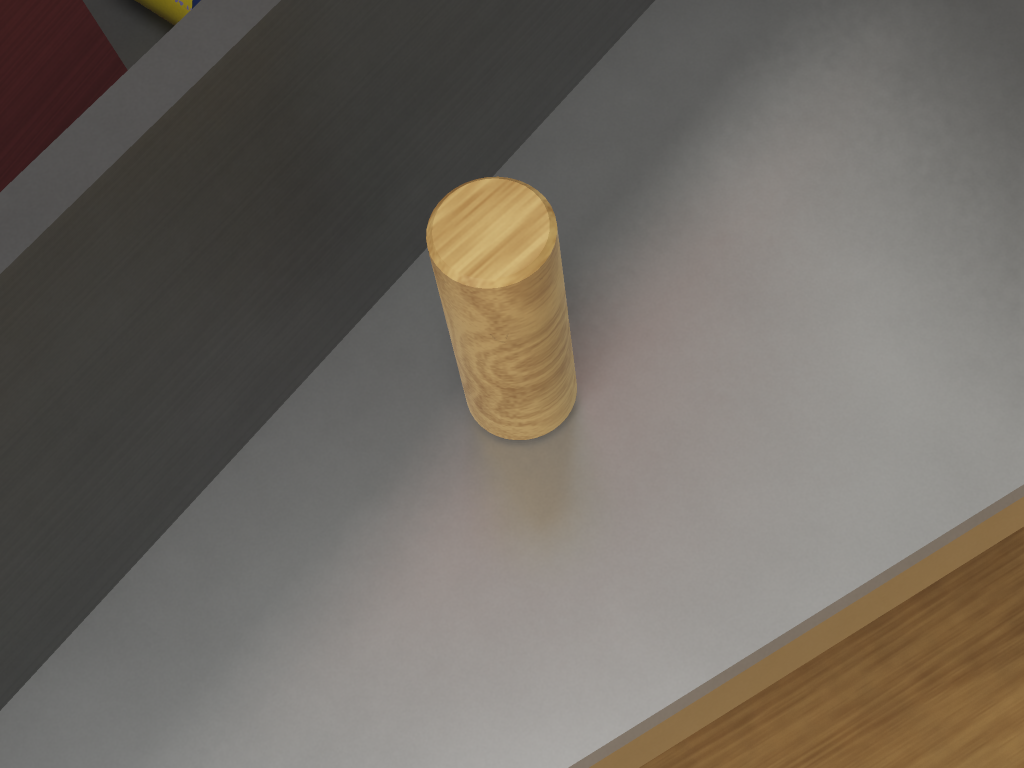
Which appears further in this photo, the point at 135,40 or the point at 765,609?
the point at 135,40

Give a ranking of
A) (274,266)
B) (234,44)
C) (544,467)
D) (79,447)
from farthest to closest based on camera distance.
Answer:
(544,467), (274,266), (79,447), (234,44)

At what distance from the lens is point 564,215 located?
0.454 metres

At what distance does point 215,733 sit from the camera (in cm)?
39.8

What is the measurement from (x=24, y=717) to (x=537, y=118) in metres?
0.203

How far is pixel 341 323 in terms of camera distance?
43.8 centimetres

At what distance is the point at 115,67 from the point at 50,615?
0.127 m

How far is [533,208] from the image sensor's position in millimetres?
364

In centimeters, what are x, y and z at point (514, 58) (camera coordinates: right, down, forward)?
(0.1, -8.3, 43.5)

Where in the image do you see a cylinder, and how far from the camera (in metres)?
[505, 304], 0.364 metres

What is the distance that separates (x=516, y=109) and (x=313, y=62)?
99mm

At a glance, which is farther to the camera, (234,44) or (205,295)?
(205,295)

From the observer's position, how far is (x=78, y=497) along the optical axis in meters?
0.381

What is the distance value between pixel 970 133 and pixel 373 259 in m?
0.162

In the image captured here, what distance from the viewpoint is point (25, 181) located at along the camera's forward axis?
326 mm

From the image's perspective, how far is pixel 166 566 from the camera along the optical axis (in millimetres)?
418

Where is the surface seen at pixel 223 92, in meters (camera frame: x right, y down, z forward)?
(-0.058, -0.058, 0.342)

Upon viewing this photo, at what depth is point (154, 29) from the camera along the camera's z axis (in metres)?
0.492
